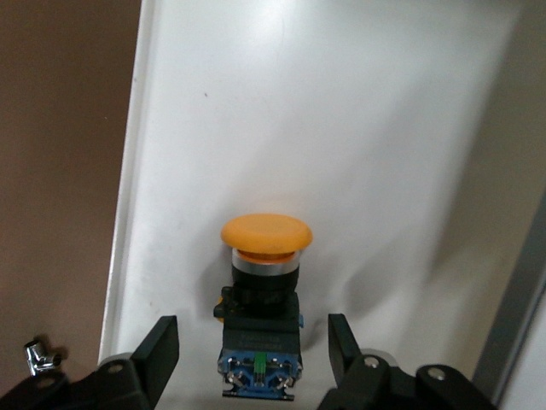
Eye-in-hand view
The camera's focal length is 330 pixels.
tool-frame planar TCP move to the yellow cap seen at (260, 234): 0 cm to the right / 5 cm up
